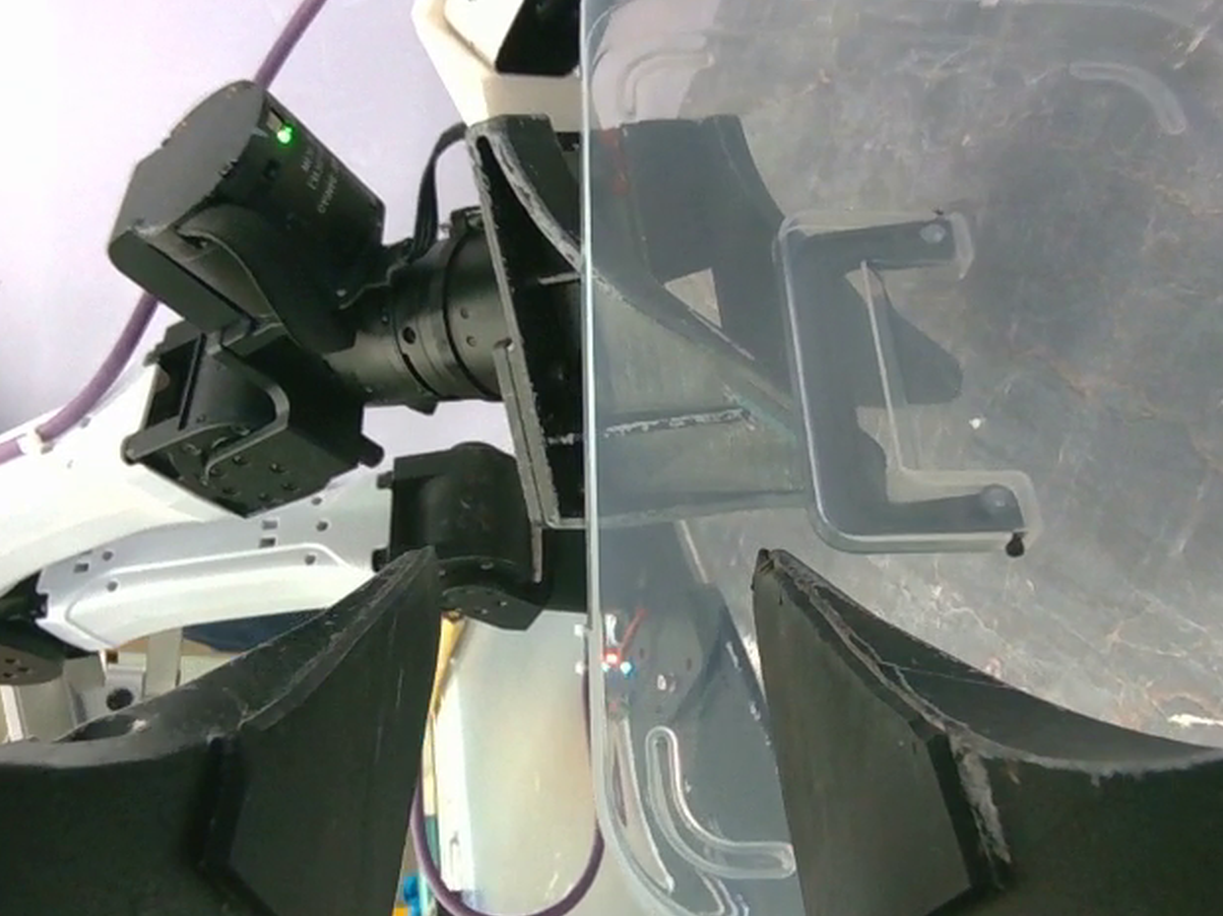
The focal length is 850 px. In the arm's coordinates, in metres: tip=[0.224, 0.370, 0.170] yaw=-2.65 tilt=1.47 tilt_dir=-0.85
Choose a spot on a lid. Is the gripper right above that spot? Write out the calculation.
Lid: pixel (1017, 363)
Where the gripper would land: (1193, 648)
Error right in the picture: about -0.028 m
Error up in the picture: about 0.098 m
Picture right, in the arm's axes = (cos(yaw), sin(yaw)) = (cos(-2.65), sin(-2.65)) = (-0.882, -0.472)
Picture up, in the arm's axes = (-sin(yaw), cos(yaw)) = (0.472, -0.882)
Move = error right * picture right + error up * picture up = -0.028 * (-0.882, -0.472) + 0.098 * (0.472, -0.882) = (0.071, -0.073) m
New position = tip + move = (0.224, 0.370) + (0.071, -0.073) = (0.295, 0.297) m
Distance to move = sqrt(0.071^2 + (-0.073)^2) = 0.102 m
Lined up (within 0.02 m)? 0.102 >= 0.02, so no
